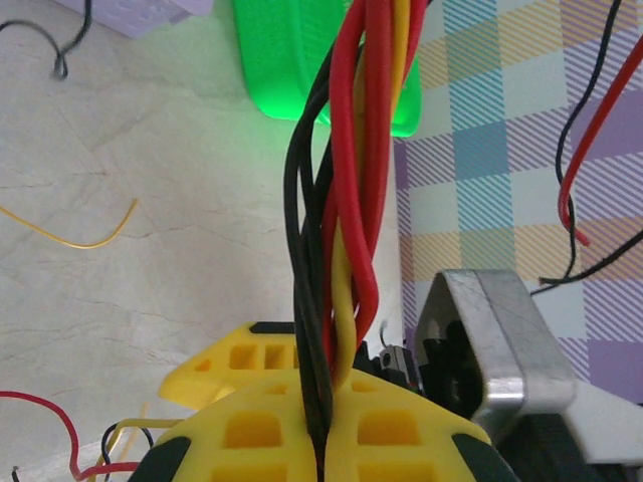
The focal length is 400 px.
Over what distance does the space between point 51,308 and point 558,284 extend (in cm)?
64.2

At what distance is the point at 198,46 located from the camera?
1.161 feet

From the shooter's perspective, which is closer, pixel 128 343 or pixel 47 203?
pixel 47 203

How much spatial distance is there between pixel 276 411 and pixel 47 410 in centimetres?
24.8

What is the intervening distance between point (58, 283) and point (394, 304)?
19.14 inches

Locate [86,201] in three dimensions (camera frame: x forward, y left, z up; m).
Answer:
(0.271, 0.158, 0.028)

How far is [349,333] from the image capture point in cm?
6.9

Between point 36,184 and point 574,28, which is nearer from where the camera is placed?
point 36,184

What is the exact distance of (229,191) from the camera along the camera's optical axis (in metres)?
0.375

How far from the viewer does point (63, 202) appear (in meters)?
0.259

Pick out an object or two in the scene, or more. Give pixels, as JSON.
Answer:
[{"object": "cables", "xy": [347, 201]}]

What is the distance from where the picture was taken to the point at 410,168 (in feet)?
2.428

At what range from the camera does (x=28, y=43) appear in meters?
0.248

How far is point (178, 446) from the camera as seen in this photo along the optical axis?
6.1 centimetres

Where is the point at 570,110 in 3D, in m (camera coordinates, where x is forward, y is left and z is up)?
(0.589, -0.384, 0.198)

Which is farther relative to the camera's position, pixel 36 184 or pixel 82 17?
pixel 82 17

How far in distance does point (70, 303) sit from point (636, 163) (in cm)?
68.8

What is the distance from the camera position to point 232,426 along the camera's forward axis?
0.069 m
